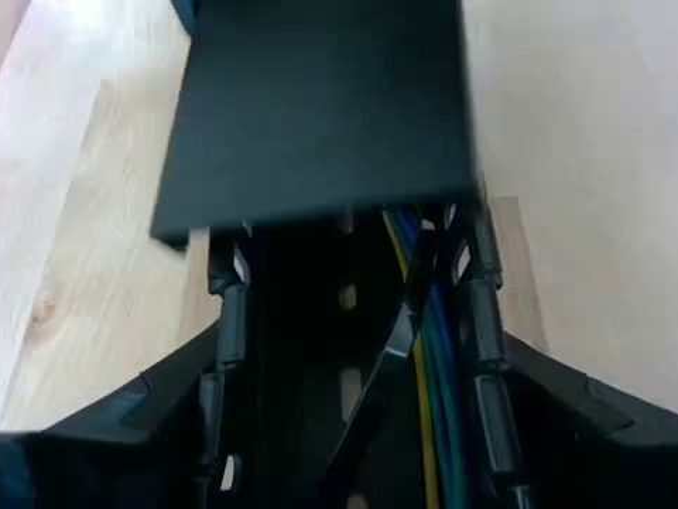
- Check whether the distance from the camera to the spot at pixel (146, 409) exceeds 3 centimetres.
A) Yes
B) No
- A) Yes
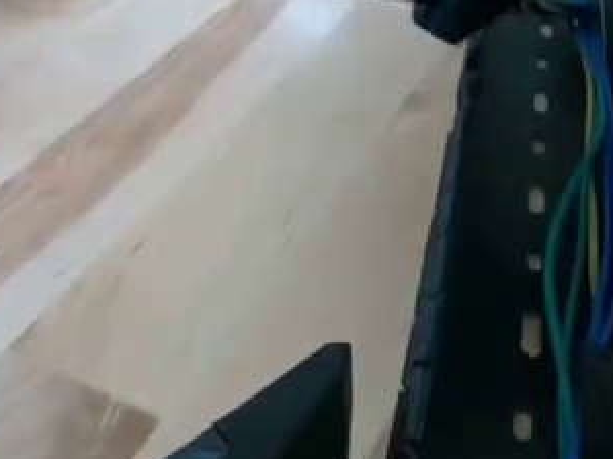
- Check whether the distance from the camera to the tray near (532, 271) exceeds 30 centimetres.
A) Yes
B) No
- B) No
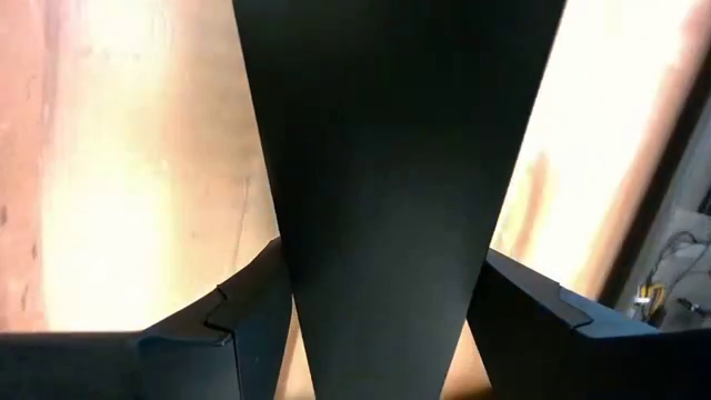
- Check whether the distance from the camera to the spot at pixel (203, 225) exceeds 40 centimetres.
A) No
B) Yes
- A) No
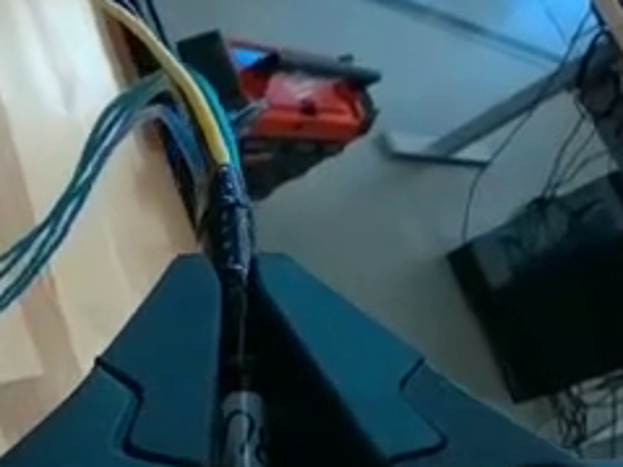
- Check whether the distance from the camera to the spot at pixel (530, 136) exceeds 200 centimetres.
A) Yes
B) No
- A) Yes
